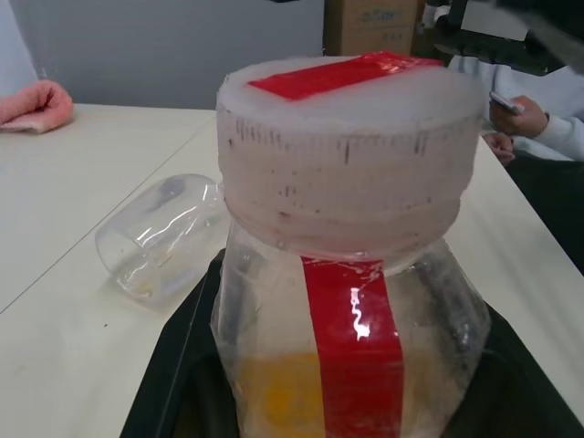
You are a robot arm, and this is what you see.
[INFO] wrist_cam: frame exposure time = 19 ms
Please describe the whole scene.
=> A transparent bottle with a translucent white cap and strips of red tape fills the foreground, with dark gripper parts visible on either side of it. Behind it, a clear plastic cup lies on its side on a pale table, and a pink cloth-like item rests near the left edge. In the background, there are a grey panel, a cardboard box and a person in a light-coloured top holding a phone-like device.
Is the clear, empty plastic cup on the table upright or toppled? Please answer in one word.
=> Toppled
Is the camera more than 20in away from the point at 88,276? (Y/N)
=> N
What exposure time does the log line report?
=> The log line reports an exposure time of 19 ms.
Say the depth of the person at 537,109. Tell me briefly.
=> About 33.5in.
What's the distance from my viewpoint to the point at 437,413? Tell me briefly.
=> 2.5in or so.
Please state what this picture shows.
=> The picture shows a close view of a clear plastic bottle with a whitish cap and red tape, held above a pale tabletop.
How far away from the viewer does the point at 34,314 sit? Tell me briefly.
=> Its depth is about 9.3in.
